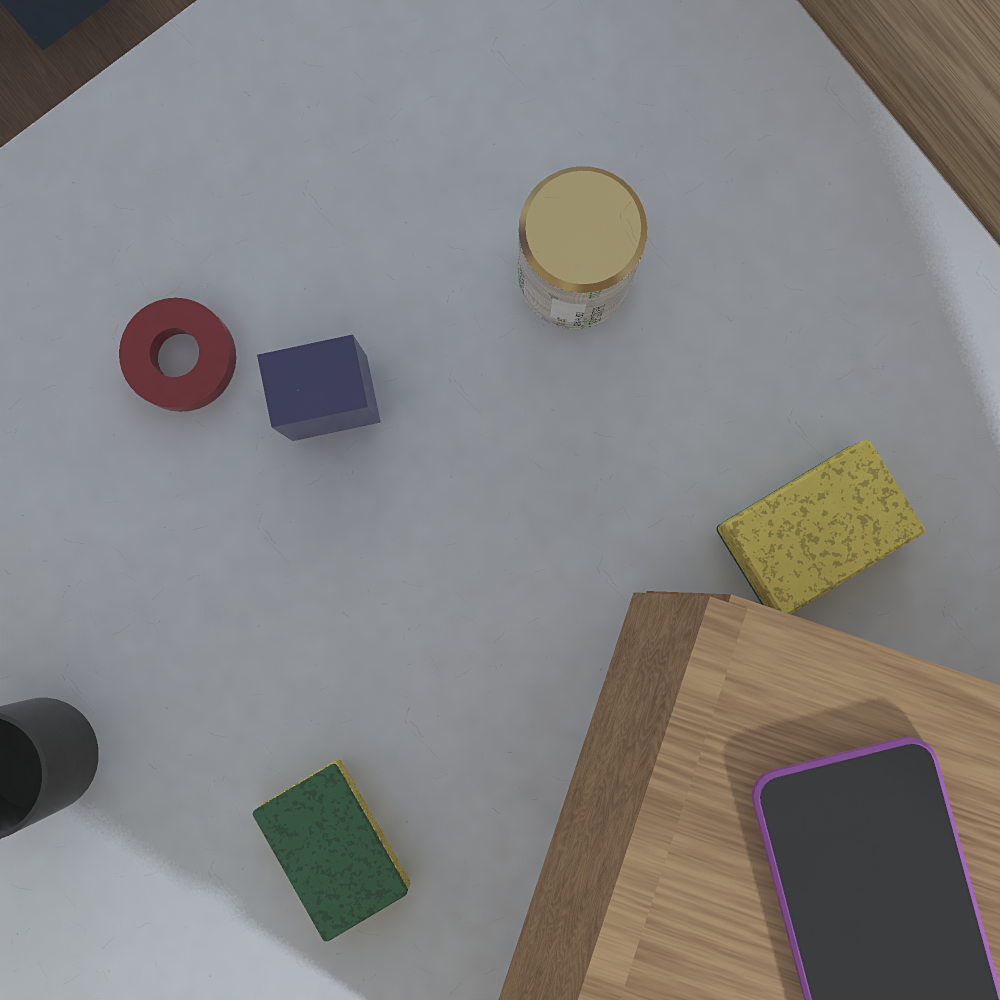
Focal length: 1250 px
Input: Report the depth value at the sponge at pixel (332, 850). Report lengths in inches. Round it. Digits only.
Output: 30
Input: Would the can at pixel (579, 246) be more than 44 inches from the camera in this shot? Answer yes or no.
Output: No
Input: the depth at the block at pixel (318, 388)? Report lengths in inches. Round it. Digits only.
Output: 29
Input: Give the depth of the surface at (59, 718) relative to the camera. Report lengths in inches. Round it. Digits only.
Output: 30
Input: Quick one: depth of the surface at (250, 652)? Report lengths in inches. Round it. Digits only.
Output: 32
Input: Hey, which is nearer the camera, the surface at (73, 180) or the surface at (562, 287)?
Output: surface at (562, 287)
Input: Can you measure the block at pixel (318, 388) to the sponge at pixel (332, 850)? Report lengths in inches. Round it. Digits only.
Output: 11
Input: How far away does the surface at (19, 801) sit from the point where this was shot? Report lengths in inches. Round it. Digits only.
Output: 31
